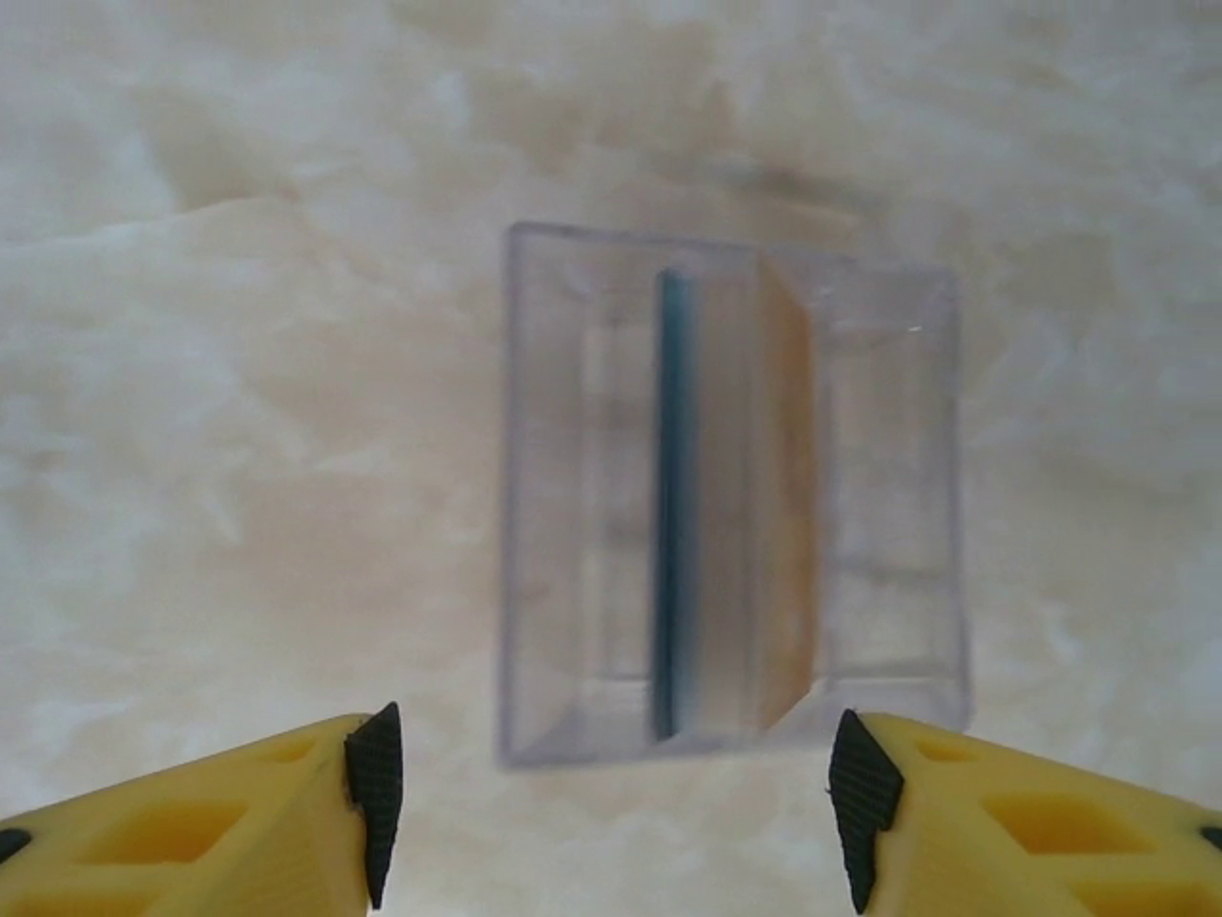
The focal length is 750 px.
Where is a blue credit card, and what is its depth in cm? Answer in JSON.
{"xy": [676, 558], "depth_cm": 20.4}
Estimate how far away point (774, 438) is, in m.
0.208
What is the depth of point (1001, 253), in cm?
21.8
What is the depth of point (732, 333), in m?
0.210
